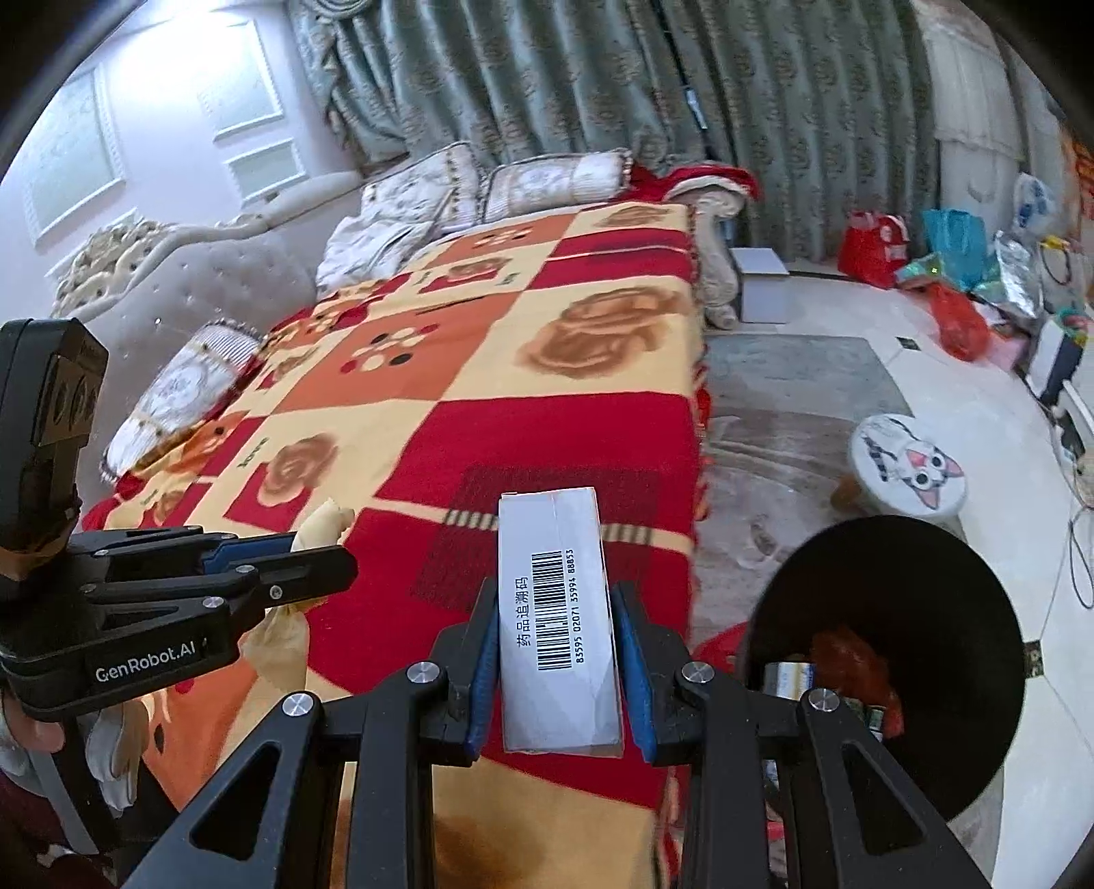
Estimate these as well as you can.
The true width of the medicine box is 2.8 cm.
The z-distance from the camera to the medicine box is 10.0 cm.
